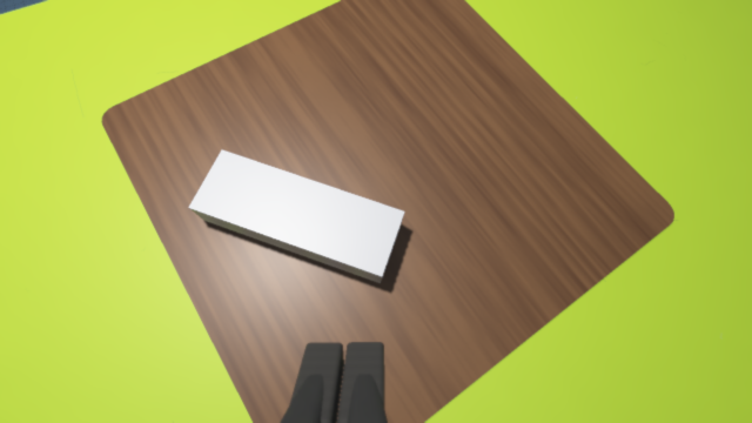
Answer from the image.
how far do the fingers have to go forward to get to the block
A: 48.2 centimetres B: 5.4 centimetres C: 11.2 centimetres D: 23.2 centimetres

C

What is the two-direction offset between the gripper axis and point (x=487, y=384)?
A: right 6.3 centimetres; down 8.3 centimetres B: left 6.3 centimetres; down 8.3 centimetres C: left 6.3 centimetres; up 8.3 centimetres D: right 6.3 centimetres; up 8.3 centimetres

A

Find the gripper-frame vertical offset from the pointing axis to point (x=95, y=11).
A: down 10.9 centimetres B: up 10.9 centimetres

B

Report the distance point (x=487, y=384) lies ahead of the fingertips along the gripper's heading.
A: 14.4 centimetres B: 7.7 centimetres

B

How far is the fingertip position from point (x=523, y=301)?
A: 8.1 centimetres B: 4.5 centimetres C: 14.5 centimetres

C

